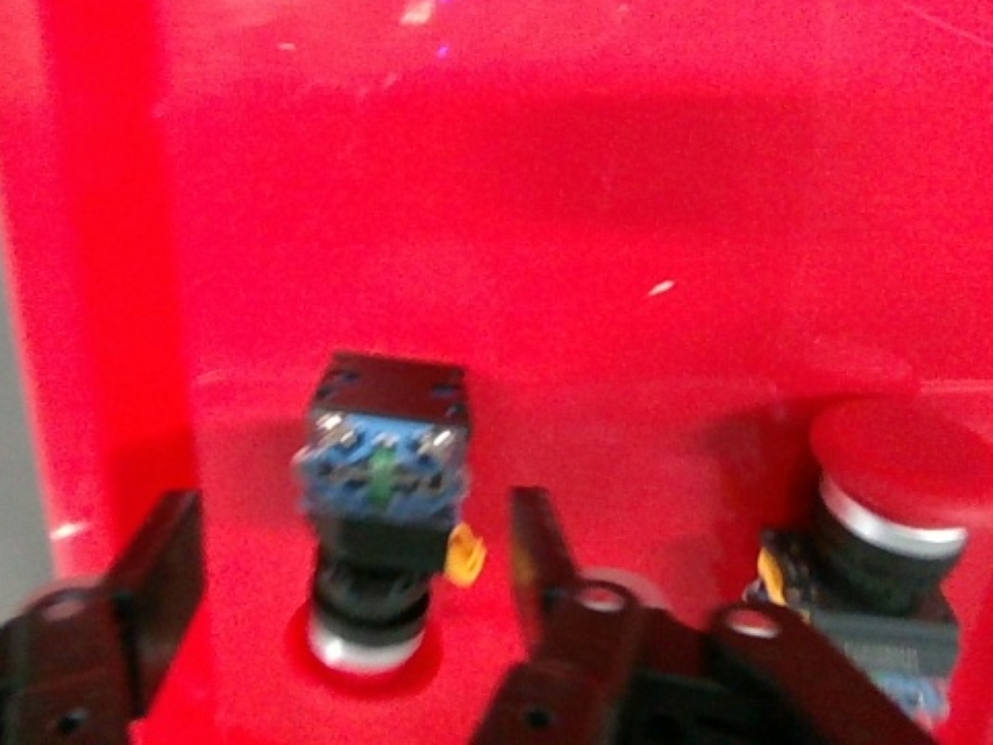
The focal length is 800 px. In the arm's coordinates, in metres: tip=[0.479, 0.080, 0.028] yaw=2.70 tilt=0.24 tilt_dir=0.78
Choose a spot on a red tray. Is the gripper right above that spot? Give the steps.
Red tray: pixel (566, 124)
Where the gripper would land: (361, 536)
Error right in the image ≈ 0.043 m
Error up in the image ≈ 0.084 m
Image right, in the arm's axes = (cos(yaw), sin(yaw)) = (cos(2.70), sin(2.70)) = (-0.904, 0.427)
Image up, in the arm's axes = (-sin(yaw), cos(yaw)) = (-0.427, -0.904)
Move = error right * image right + error up * image up = 0.043 * (-0.904, 0.427) + 0.084 * (-0.427, -0.904) = (-0.075, -0.058) m
Target = tip + move = (0.479, 0.080) + (-0.075, -0.058) = (0.404, 0.022) m
Length of the move = sqrt((-0.075)^2 + (-0.058)^2) = 0.095 m
Lined up (within 0.02 m)? 0.095 >= 0.02, so no
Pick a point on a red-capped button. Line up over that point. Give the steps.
Red-capped button: pixel (382, 481)
Where the gripper would land: (361, 536)
Error right in the image ≈ 0.006 m
Error up in the image ≈ 0.014 m
Image right, in the arm's axes = (cos(yaw), sin(yaw)) = (cos(2.70), sin(2.70)) = (-0.904, 0.427)
Image up, in the arm's axes = (-sin(yaw), cos(yaw)) = (-0.427, -0.904)
Move = error right * image right + error up * image up = 0.006 * (-0.904, 0.427) + 0.014 * (-0.427, -0.904) = (-0.011, -0.010) m
Target = tip + move = (0.479, 0.080) + (-0.011, -0.010) = (0.468, 0.070) m
Length of the move = sqrt((-0.011)^2 + (-0.010)^2) = 0.015 m
Lined up before the move (within 0.02 m)? 0.015 < 0.02, so yes
